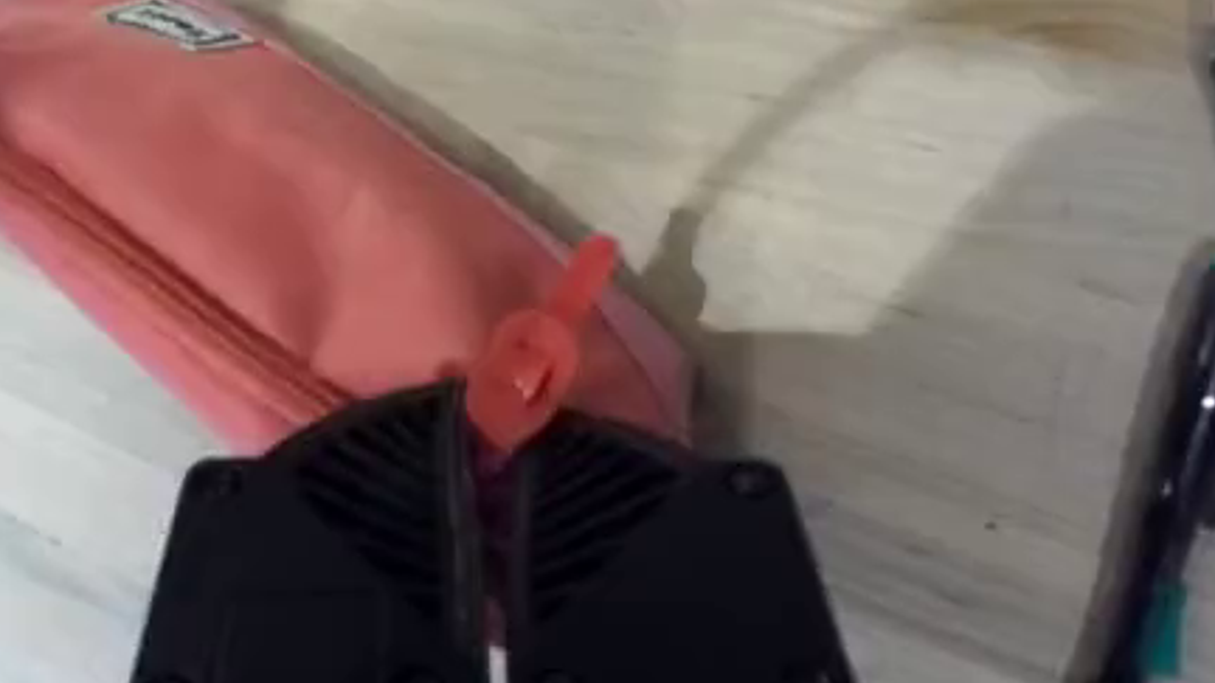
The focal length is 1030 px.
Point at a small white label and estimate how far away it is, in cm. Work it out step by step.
Location: (150, 15)
Edge pixels: (125, 5), (242, 47)
Size in pixels = √((242 − 125)² + (47 − 5)²) = 124 px
Physical size ≈ 3.3 cm
Depth = focal length × physical size ÷ size in pixels = 1030 × 3.3 ÷ 124 = 27.4 cm
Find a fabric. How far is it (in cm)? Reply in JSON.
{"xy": [288, 257], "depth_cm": 22.1}
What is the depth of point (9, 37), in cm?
24.3
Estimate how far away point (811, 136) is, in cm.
23.6
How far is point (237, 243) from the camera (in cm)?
22.0
